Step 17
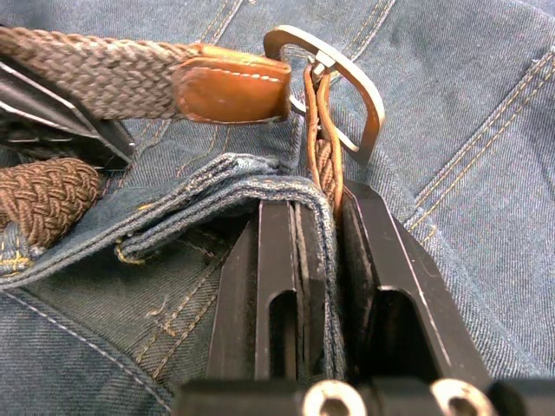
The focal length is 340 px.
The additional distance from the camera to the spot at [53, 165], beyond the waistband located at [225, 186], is 2.8 centimeters.
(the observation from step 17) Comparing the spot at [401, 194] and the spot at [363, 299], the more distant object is the spot at [401, 194].
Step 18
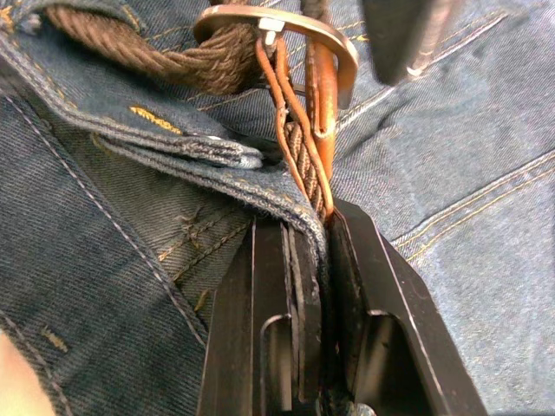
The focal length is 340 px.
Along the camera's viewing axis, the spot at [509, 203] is 13.9 centimeters out.
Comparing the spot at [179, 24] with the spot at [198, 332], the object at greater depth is the spot at [179, 24].
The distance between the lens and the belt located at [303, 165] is 7.9 centimeters.
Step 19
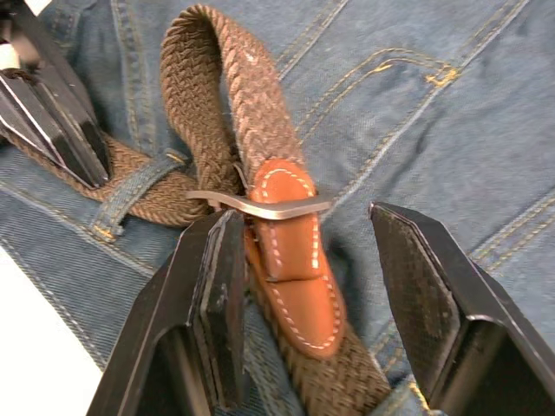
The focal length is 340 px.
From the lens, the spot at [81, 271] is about 12.9 centimeters away.
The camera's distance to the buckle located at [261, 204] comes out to 10.0 centimeters.
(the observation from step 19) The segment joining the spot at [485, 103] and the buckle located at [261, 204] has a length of 13.1 centimeters.
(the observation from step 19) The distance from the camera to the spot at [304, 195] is 10.8 centimeters.
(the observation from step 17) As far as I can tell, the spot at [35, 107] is 9.7 centimeters from the camera.
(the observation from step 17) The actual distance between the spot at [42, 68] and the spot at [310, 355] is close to 10.7 centimeters.
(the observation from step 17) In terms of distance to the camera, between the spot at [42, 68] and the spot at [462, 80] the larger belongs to the spot at [462, 80].
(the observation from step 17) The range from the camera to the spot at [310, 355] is 6.4 centimeters.
